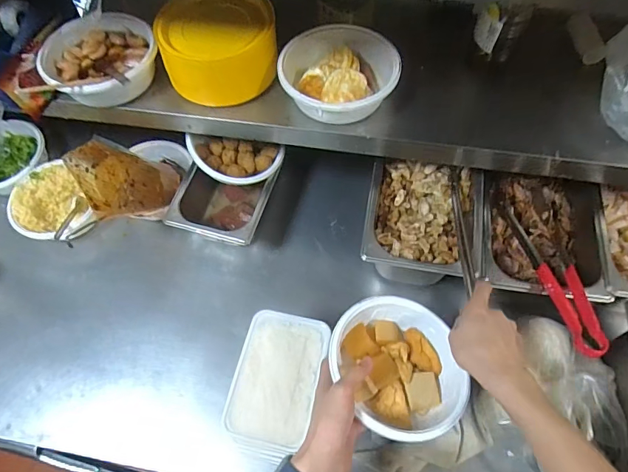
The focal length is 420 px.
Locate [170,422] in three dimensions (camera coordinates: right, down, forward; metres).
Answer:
(-0.229, 0.297, 0.667)

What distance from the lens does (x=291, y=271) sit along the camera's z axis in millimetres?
782

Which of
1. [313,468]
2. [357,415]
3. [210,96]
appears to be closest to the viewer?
[313,468]

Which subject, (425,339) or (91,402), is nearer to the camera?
(425,339)

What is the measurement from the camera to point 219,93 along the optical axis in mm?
635

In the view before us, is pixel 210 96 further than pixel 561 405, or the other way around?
pixel 210 96

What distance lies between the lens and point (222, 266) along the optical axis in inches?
30.61

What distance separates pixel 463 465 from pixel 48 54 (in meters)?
0.87

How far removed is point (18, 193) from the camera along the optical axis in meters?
0.79

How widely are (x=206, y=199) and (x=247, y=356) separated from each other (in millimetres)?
363

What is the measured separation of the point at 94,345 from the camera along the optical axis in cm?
70.5

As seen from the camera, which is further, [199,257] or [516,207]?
[199,257]

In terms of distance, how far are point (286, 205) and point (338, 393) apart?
0.47 metres

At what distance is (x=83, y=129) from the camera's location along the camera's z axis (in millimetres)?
785

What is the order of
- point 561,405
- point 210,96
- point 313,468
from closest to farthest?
point 313,468 → point 561,405 → point 210,96

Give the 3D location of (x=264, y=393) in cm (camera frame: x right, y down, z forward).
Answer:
(-6.3, 20.4, 54.2)

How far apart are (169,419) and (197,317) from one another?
16.4cm

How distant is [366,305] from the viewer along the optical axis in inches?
21.03

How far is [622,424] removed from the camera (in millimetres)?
565

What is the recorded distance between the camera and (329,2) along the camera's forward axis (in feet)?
2.13

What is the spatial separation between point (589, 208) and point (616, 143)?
11.4 centimetres

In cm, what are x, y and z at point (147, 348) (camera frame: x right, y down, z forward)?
(-28.0, 18.8, 70.4)

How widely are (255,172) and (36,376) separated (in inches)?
19.47
